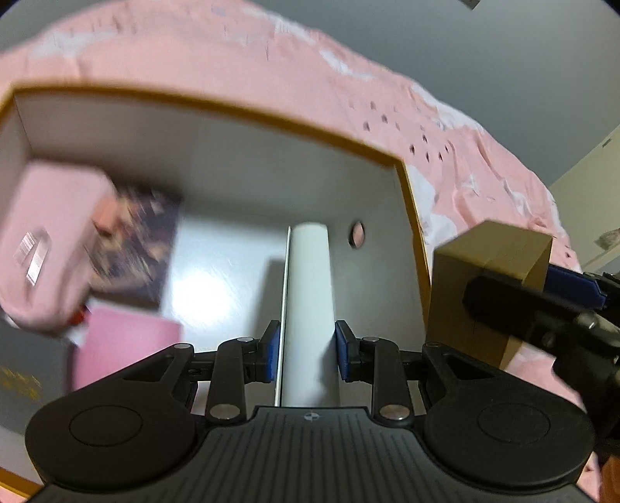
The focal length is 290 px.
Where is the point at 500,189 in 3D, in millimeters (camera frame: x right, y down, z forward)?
(441, -164, 557)

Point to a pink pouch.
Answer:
(50,240)

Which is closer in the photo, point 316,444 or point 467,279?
point 316,444

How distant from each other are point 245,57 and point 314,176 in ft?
0.657

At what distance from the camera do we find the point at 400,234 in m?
0.191

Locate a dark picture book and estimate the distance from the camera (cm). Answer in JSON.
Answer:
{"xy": [143, 251], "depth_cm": 17.8}

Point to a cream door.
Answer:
(585, 201)

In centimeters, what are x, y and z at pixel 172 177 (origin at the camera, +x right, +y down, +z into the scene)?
(-10.3, -6.1, 19.2)

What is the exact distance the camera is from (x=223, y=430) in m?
0.053

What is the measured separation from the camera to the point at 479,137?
0.622 meters

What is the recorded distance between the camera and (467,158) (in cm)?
53.3

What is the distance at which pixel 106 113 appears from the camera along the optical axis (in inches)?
5.00

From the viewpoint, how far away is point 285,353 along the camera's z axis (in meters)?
0.136

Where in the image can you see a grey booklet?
(23, 379)

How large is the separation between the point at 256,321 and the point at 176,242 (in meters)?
0.089

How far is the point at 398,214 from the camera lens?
0.196 metres

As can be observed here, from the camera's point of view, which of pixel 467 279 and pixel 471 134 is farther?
pixel 471 134

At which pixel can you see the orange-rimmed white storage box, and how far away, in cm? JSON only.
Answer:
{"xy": [271, 116], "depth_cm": 15.5}

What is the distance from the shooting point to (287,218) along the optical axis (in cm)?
25.5

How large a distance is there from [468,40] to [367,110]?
1.427 meters

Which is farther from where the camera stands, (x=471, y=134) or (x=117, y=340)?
(x=471, y=134)

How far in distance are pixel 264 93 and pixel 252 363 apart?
0.265 metres

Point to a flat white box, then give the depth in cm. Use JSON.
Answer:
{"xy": [308, 294], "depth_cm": 16.0}
